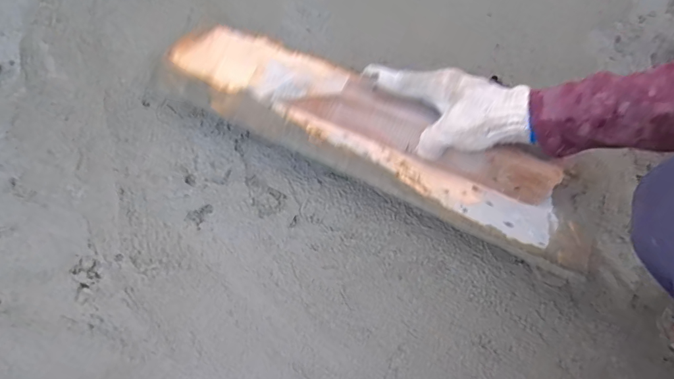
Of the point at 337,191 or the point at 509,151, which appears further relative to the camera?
the point at 337,191

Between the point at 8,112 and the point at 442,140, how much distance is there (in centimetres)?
60.2

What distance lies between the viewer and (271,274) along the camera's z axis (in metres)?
0.534

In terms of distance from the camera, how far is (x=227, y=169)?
57.3 cm

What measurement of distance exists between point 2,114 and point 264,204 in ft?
1.322

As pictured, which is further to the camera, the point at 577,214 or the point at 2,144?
the point at 2,144

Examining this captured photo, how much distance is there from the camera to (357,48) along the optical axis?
602 millimetres

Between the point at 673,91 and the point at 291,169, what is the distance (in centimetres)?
40.6

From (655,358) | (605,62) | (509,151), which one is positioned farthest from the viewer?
(605,62)

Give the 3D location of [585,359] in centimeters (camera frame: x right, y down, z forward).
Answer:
(29.0, 19.9, 49.3)

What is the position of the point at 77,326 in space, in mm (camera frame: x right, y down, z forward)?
(-325, 171, 528)

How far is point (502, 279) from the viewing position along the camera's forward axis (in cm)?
51.9

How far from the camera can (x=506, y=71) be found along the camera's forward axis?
58.9 cm

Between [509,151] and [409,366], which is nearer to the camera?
[509,151]

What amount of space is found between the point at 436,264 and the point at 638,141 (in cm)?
25.1

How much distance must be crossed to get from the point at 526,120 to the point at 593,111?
0.054 m

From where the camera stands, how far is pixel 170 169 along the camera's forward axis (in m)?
0.574

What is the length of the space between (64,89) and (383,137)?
0.469 metres

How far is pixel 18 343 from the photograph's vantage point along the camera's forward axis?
52.9 centimetres

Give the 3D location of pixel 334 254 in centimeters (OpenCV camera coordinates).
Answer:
(-0.3, 8.3, 53.7)

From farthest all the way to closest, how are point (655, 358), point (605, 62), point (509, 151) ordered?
point (605, 62)
point (655, 358)
point (509, 151)

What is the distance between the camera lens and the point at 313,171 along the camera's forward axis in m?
0.562

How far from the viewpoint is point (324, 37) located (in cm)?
60.7
